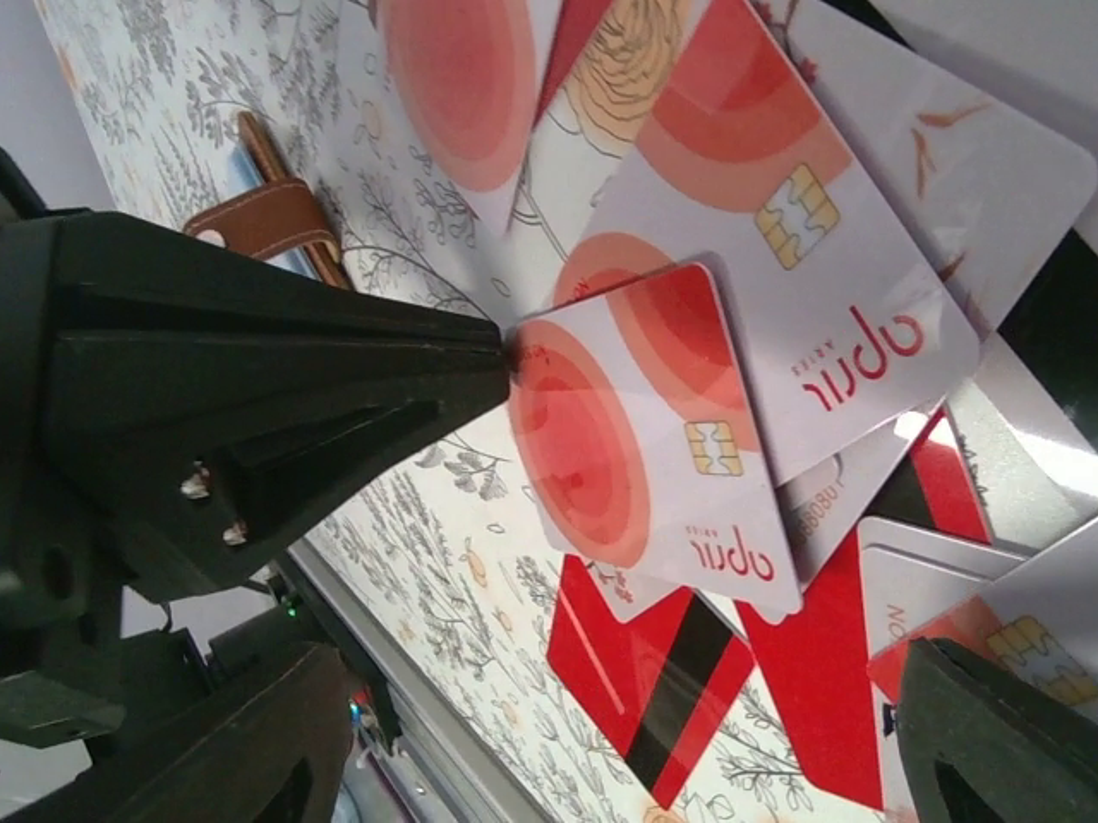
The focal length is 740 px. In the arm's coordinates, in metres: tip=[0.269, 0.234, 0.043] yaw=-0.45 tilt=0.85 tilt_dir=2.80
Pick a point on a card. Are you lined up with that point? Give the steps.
Card: at (635, 432)
Spot straight below the gripper: (794, 564)
Offset right in the image: about -0.037 m
Offset up in the image: about 0.008 m
Image right, in the arm's axes = (cos(yaw), sin(yaw)) = (cos(-0.45), sin(-0.45)) = (0.900, -0.435)
Image up, in the arm's axes = (-sin(yaw), cos(yaw)) = (0.435, 0.900)
Move = offset right * image right + offset up * image up = -0.037 * (0.900, -0.435) + 0.008 * (0.435, 0.900) = (-0.030, 0.023) m
Target = tip + move = (0.269, 0.234) + (-0.030, 0.023) = (0.239, 0.257) m
Length of the move = sqrt((-0.030)^2 + 0.023^2) = 0.038 m
Lined up (within 0.02 m)? 0.038 >= 0.02, so no
